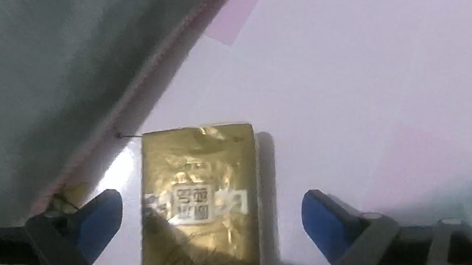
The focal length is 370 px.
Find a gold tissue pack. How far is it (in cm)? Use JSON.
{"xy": [201, 226], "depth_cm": 15.2}
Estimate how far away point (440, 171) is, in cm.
15.0
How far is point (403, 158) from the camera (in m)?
0.158
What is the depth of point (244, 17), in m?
0.207
